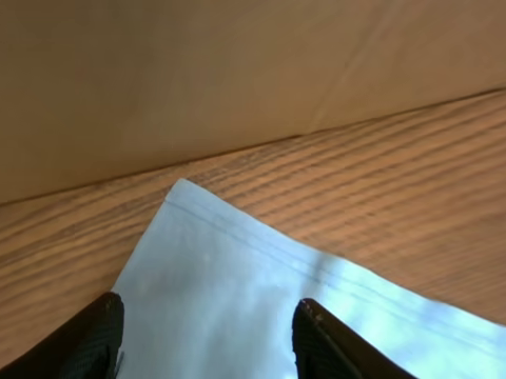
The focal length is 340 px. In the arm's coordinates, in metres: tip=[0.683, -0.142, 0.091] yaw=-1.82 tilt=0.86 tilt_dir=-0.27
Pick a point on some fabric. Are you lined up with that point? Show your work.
Fabric: pixel (217, 277)
Where the gripper would land if it went straight down: (204, 321)
Offset right in the image ≈ 0.007 m
Offset up in the image ≈ 0.022 m
Image right, in the arm's axes = (cos(yaw), sin(yaw)) = (cos(-1.82), sin(-1.82)) = (-0.247, -0.969)
Image up, in the arm's axes = (-sin(yaw), cos(yaw)) = (0.969, -0.247)
Move = offset right * image right + offset up * image up = 0.007 * (-0.247, -0.969) + 0.022 * (0.969, -0.247) = (0.020, -0.012) m
Goal = tip + move = (0.683, -0.142) + (0.020, -0.012) = (0.703, -0.154) m
Length of the move = sqrt(0.020^2 + (-0.012)^2) = 0.023 m
Lined up (within 0.02 m)? 0.023 >= 0.02, so no
